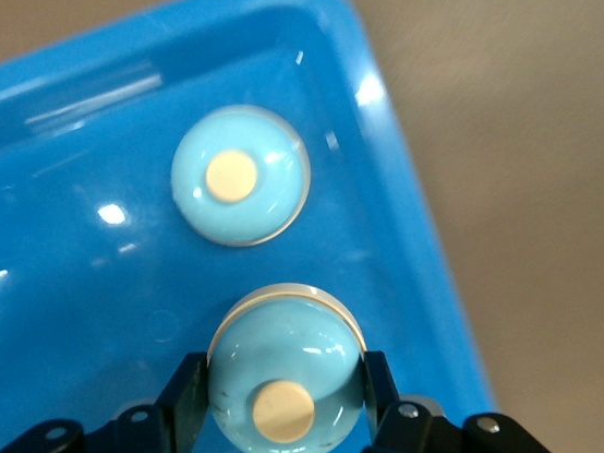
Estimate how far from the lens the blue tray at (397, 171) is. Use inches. 7.1 in
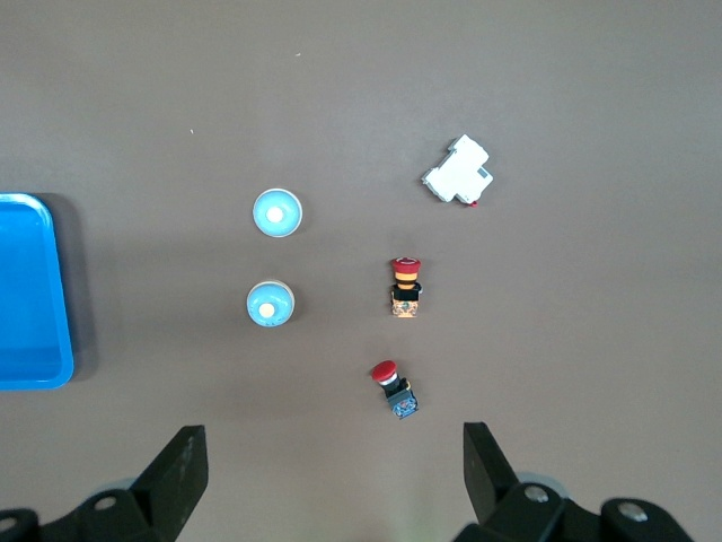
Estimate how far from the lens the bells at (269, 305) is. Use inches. 22.5 in
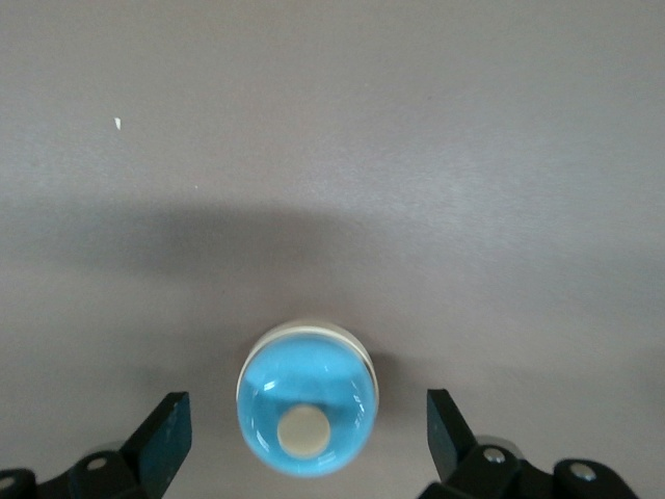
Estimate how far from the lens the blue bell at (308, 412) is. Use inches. 6.0 in
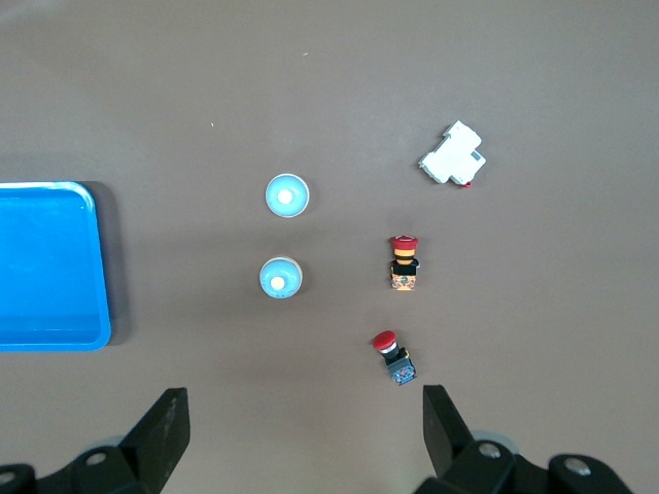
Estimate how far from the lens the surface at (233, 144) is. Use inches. 23.0 in
